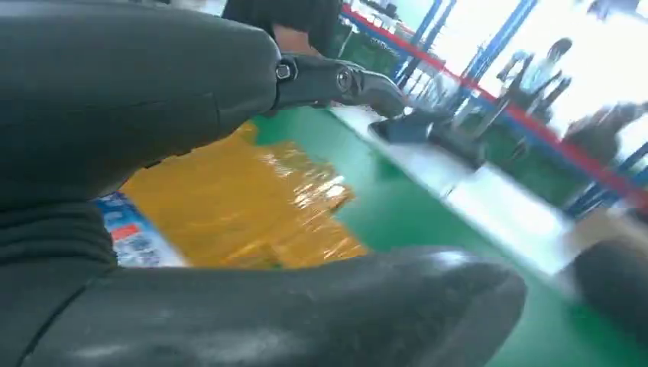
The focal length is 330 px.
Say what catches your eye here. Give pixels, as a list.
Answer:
- sheet (253, 198)

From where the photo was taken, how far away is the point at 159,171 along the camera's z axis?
14.28 inches

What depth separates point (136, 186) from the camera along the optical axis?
0.33 m
